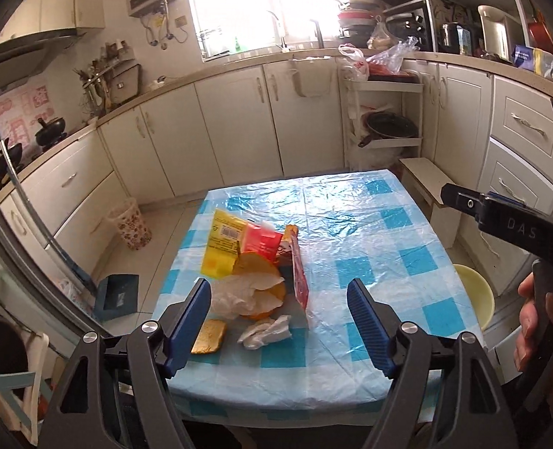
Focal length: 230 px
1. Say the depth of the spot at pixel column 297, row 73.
33.8 in.
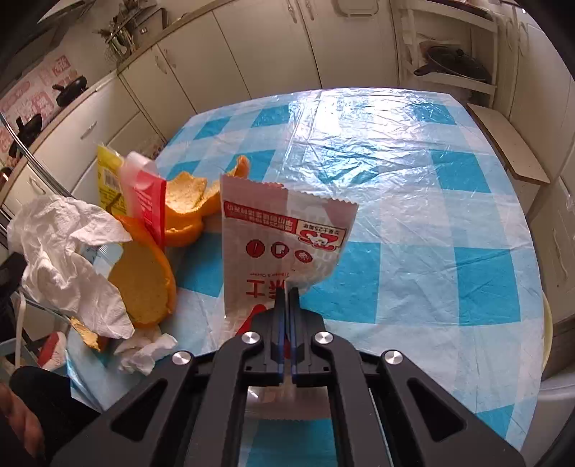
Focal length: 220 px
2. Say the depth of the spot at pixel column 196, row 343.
5.4 in.
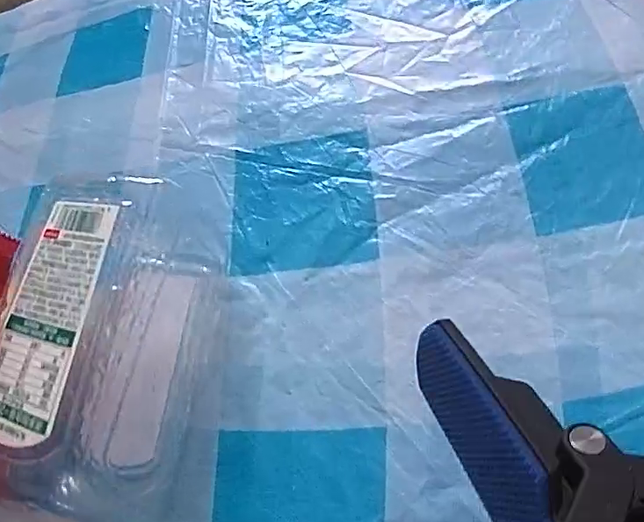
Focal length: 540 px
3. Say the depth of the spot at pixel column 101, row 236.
5.7 in.
